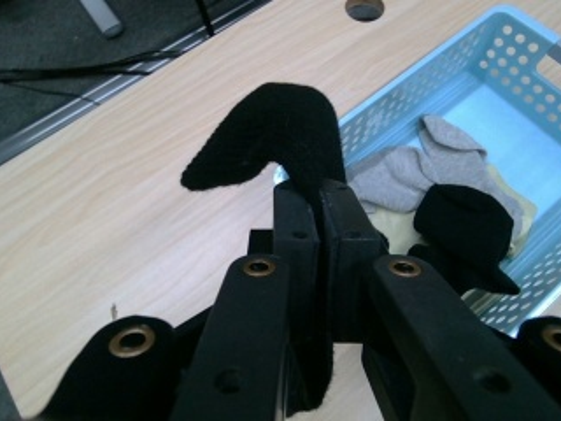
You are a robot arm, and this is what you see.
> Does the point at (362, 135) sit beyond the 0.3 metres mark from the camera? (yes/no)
Yes.
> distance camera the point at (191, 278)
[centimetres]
Depth: 37.3 centimetres.
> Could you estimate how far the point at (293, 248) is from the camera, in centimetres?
Somewhere near 8.6 centimetres.
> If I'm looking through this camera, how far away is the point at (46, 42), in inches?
Approximately 52.9 inches.
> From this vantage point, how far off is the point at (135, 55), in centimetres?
The point at (135, 55) sits about 130.7 centimetres away.
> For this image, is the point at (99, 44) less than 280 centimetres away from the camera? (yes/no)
Yes.
